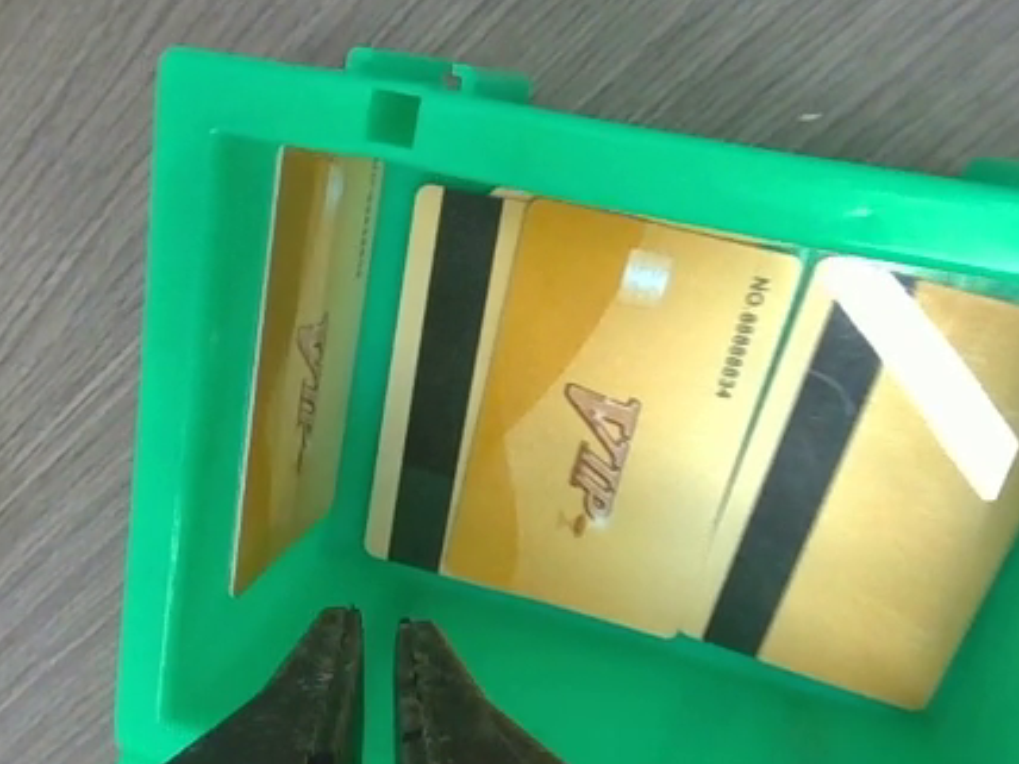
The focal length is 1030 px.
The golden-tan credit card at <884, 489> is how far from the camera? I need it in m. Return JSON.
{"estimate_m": 0.205}
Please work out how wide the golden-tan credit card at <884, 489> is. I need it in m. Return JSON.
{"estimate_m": 0.054}
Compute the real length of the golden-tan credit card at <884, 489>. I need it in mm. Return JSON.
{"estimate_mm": 85}
